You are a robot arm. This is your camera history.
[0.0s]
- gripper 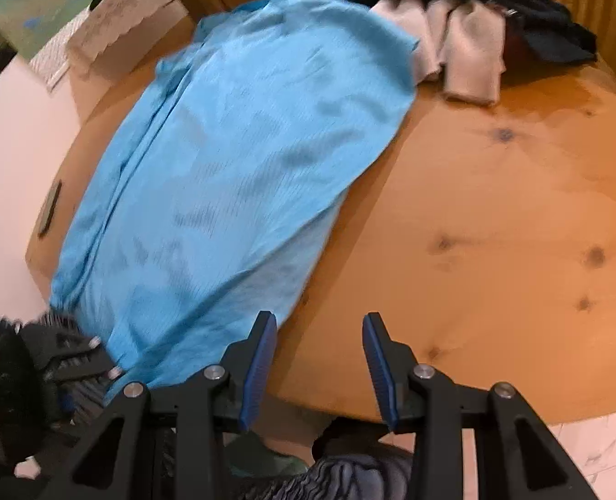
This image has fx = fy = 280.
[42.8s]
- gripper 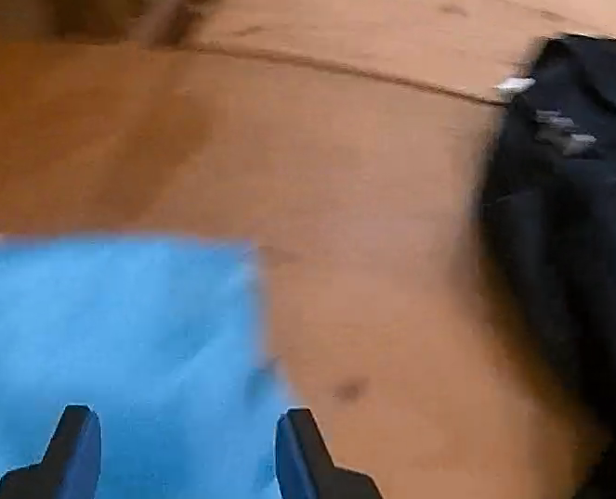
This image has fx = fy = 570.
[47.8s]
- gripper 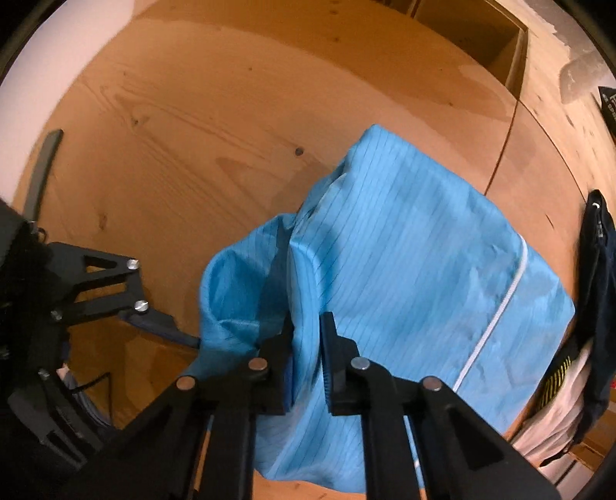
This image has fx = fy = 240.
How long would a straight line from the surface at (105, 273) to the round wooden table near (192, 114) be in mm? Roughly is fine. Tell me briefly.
Approximately 169 millimeters.
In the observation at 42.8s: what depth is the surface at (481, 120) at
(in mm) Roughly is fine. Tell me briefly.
Roughly 336 millimeters.
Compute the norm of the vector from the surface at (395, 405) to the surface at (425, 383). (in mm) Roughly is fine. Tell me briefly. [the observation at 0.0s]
I'd say 11 millimeters.
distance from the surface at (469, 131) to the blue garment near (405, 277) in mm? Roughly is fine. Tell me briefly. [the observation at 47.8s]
Looks like 190 millimeters.
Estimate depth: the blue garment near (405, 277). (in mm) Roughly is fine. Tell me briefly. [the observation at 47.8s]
About 124 millimeters from the camera.
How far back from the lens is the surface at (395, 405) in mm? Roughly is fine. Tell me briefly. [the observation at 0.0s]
The depth is 68 millimeters.
